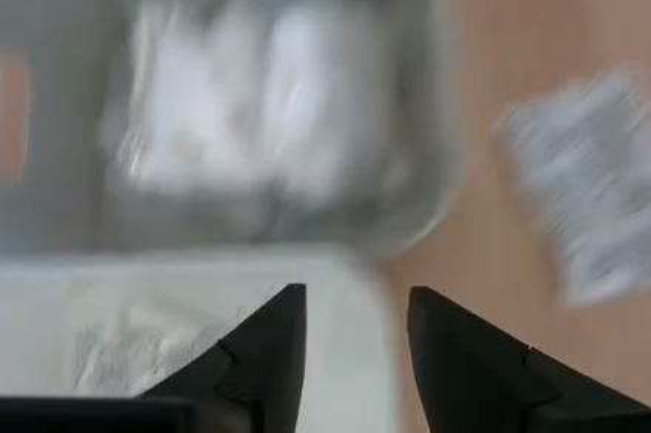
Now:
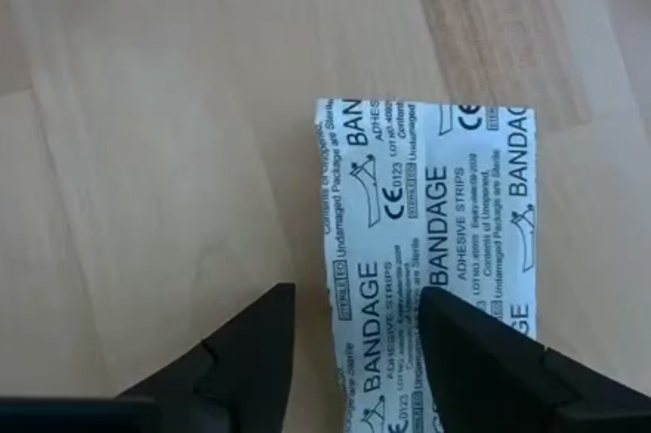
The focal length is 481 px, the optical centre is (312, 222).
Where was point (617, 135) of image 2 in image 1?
out of view
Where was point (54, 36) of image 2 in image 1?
[632, 89]
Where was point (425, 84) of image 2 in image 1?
out of view
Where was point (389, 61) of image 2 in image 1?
out of view
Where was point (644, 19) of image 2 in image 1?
out of view
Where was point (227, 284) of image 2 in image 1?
out of view
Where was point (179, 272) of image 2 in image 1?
out of view
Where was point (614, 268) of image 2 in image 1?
out of view
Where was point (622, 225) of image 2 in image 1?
out of view
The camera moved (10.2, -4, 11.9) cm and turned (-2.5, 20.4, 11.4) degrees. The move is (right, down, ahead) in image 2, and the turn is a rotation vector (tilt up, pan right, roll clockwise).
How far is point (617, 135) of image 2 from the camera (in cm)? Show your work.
Match in image 1: out of view, so can't triangulate
Depth ≈ 11.7 cm
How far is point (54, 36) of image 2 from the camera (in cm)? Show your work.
Match in image 1: (632, 89)
Lens distortion: small
Corrected for the turn = (632, 89) rotated by (2.5, -20.4, -11.4) degrees = (400, 49)
Parallax in x = 400 − 54 = 346 px
Pixels from centre = 400 − 312 = 88 px
Depth = (focal length × move right − pixels from centre × move ahead) ÷ parallax = (481 × 10.2 − 88 × 11.9) ÷ 346 = (4906.2 − 1047.2) ÷ 346 = 3859 ÷ 346 = 11.2 cm
